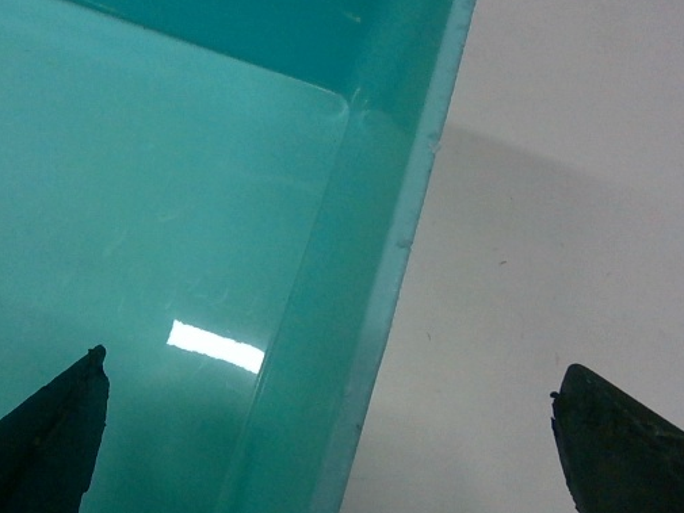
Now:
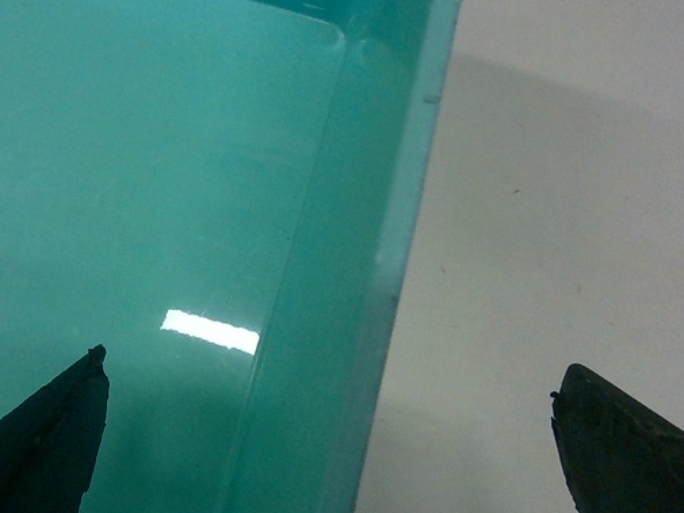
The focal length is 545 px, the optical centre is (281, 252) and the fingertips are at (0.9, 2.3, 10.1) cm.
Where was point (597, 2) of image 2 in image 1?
[592, 82]
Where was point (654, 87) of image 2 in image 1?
[641, 166]
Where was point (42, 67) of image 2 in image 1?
[63, 122]
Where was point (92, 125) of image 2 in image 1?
[108, 180]
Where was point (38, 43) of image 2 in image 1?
[60, 100]
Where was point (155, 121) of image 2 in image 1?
[167, 178]
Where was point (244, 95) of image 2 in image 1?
[252, 157]
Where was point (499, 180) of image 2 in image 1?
[487, 252]
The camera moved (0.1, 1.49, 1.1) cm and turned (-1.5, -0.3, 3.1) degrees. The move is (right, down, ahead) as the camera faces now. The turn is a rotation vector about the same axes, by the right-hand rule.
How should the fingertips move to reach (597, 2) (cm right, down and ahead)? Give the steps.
Match in image 1: (592, 82)
Lens distortion: small
Corrected for the turn = (592, 82) rotated by (1.5, 0.3, -3.1) degrees = (588, 49)
Shift in y = 49 − 2 = 47 px
Pixels from centre = 49 − 252 = -203 px
Depth = (focal length × move down − pixels from centre × move ahead) / shift = (545 × 1.49 − (-203) × 1.1) / 47 = (812.05 − (-223.3)) / 47 = 1035.35 / 47 = 22.0 cm
Right of the camera ≈ 12.9 cm
Down from the camera ≈ -10.3 cm
From the fingertips = (right, down, depth) − fingertips = (12.9, -10.3, 22.0) − (0.9, 2.3, 10.1) = (12.0, -12.6, 11.9) cm
Between the fingers? no
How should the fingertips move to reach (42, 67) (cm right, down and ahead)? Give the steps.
Match in image 1: (63, 122)
Lens distortion: small
Corrected for the turn = (63, 122) rotated by (1.5, 0.3, -3.1) degrees = (58, 119)
Shift in y = 119 − 67 = 52 px
Pixels from centre = 119 − 252 = -133 px
Depth = (focal length × move down − pixels from centre × move ahead) / shift = (545 × 1.49 − (-133) × 1.1) / 52 = (812.05 − (-146.3)) / 52 = 958.35 / 52 = 18.4 cm
Right of the camera = (x − centre x) × depth / focal length = (42 − 281) × 18.4 / 545 = -8.1 cm
Down from the camera = (y − centre y) × depth / focal length = (67 − 252) × 18.4 / 545 = -6.2 cm
From the fingertips = (right, down, depth) − fingertips = (-8.1, -6.2, 18.4) − (0.9, 2.3, 10.1) = (-9.0, -8.5, 8.3) cm
Between the fingers? no
